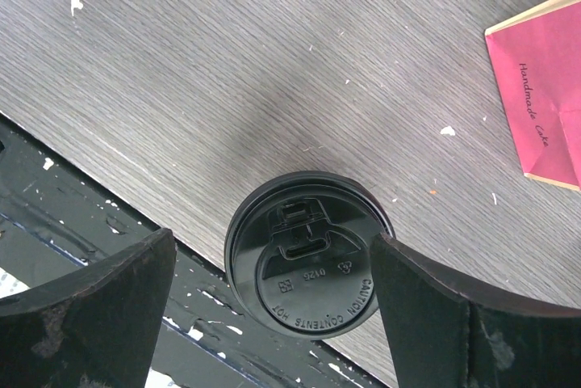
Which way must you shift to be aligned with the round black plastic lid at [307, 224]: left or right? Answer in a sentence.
Relative to the end effector, the round black plastic lid at [307, 224] falls on the right.
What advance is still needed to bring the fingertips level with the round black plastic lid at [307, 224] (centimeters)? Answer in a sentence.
Along the tool axis, the round black plastic lid at [307, 224] sits beyond the tool tip by 1.5 cm.
